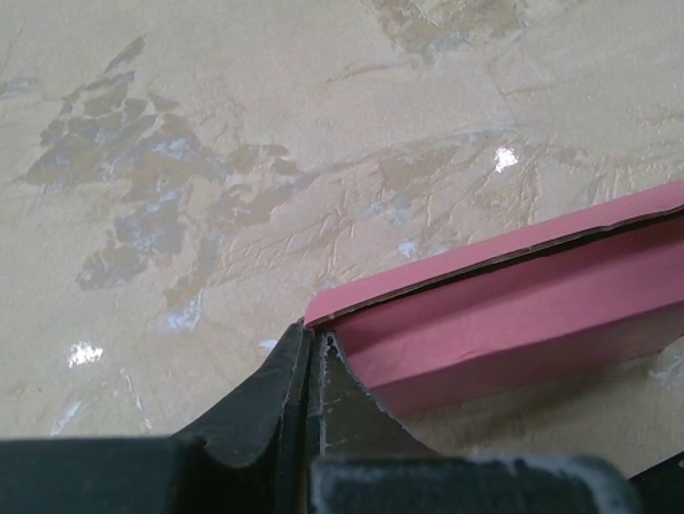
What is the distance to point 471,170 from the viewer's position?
0.255 m

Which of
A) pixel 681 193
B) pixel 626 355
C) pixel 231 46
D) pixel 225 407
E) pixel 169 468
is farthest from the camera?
pixel 231 46

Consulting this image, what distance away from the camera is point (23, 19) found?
0.363 metres

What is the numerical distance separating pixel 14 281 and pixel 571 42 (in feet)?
1.053

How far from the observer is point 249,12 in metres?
0.328

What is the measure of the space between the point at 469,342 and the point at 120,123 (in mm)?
255

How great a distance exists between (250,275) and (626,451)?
0.174 m

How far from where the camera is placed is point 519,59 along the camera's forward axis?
27.8cm

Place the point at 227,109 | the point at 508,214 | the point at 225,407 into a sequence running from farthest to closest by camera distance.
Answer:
the point at 227,109, the point at 508,214, the point at 225,407

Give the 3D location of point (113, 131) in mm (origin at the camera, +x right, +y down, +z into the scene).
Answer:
(-134, -73, 305)

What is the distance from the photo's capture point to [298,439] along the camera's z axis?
0.082m

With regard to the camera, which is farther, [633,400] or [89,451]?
[633,400]

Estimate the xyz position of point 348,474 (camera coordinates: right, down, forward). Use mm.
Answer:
(0, 13, 32)

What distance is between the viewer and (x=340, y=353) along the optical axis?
12.2 centimetres

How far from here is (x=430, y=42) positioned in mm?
293

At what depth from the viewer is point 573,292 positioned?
0.455 feet

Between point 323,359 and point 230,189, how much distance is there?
0.581ft

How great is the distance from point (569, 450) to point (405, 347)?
103 millimetres

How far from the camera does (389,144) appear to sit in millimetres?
269

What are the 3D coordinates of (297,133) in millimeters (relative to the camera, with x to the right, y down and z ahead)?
(-24, -66, 282)

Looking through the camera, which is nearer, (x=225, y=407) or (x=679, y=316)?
(x=225, y=407)

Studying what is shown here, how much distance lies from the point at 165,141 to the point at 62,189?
6.4 cm

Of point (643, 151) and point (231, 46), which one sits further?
point (231, 46)
